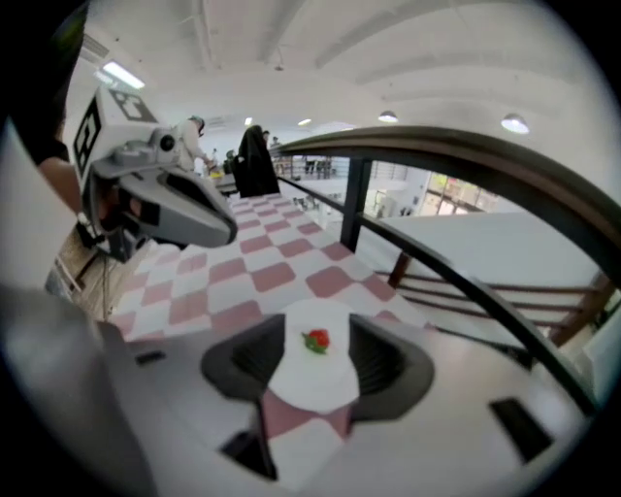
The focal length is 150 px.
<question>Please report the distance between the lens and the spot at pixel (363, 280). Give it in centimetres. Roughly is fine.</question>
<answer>27 centimetres</answer>
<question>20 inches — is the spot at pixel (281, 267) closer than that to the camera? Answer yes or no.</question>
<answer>yes</answer>
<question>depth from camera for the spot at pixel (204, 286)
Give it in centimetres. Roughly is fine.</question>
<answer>25 centimetres</answer>
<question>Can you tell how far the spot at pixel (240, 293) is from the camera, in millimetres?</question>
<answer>248 millimetres</answer>
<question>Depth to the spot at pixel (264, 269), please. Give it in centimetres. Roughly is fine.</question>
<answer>30 centimetres</answer>
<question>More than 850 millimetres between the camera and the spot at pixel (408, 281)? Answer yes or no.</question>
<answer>yes</answer>
